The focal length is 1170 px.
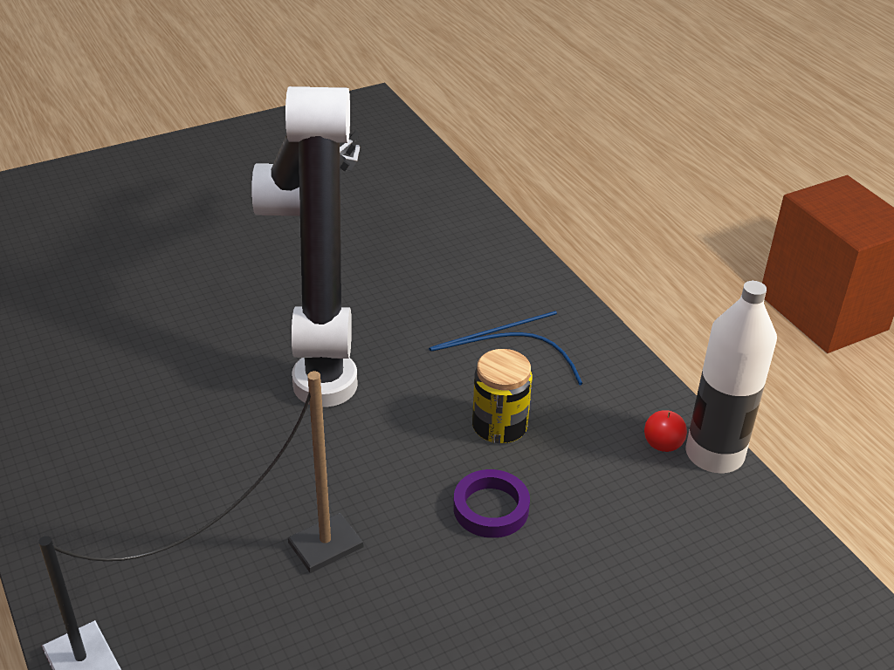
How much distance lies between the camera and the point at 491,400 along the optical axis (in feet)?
5.576

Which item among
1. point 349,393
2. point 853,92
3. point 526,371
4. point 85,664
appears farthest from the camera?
point 853,92

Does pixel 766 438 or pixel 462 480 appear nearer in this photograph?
pixel 462 480

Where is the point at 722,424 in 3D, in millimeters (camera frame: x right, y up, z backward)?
(389, -126, -1661)

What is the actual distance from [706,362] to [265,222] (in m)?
0.921

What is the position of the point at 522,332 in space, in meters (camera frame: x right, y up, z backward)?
(0.125, 0.004, -1.947)

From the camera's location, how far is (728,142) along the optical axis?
3.863 metres

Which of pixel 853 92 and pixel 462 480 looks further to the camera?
pixel 853 92

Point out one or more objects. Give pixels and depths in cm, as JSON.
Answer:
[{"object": "bottle", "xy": [732, 383], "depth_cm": 161.0}]

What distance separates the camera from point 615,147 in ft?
12.540

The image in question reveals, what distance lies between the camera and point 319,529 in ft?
5.160

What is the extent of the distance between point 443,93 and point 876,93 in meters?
1.530

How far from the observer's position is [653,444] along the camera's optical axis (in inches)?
68.19

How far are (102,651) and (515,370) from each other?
2.206 ft

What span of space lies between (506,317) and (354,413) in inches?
13.43

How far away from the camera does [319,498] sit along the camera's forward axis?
1531mm

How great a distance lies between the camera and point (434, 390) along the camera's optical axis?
1.845 meters

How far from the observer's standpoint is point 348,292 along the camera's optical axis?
2029 mm
